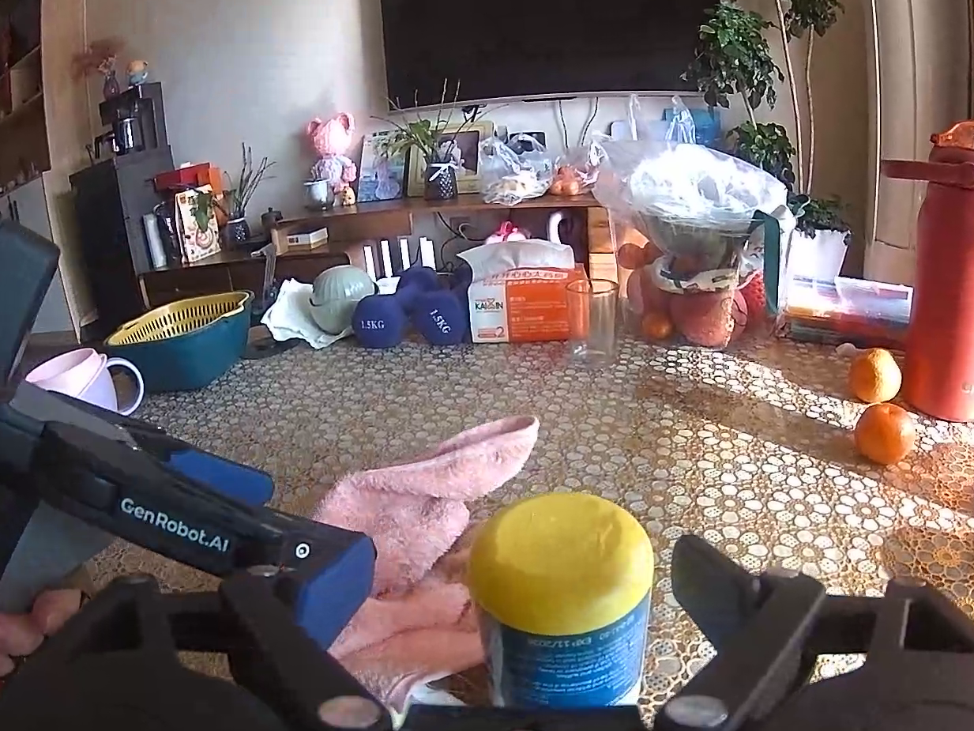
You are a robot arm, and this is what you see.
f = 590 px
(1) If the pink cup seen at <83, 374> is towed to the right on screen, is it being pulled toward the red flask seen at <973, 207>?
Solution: yes
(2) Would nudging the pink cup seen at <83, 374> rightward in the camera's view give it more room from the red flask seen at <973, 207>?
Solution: no
